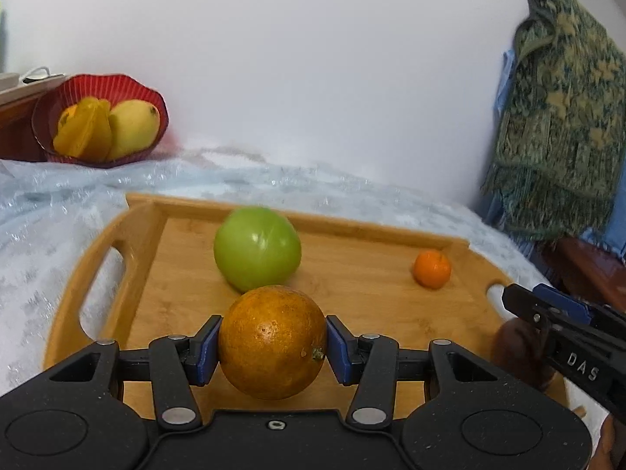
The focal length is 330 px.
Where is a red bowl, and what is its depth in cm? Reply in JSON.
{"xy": [116, 89], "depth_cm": 47.0}
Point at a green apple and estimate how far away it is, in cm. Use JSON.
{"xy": [256, 242], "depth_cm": 20.7}
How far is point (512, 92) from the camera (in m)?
0.532
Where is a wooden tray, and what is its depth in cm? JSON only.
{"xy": [356, 266], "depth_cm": 29.0}
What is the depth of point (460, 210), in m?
0.581
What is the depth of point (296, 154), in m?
0.636
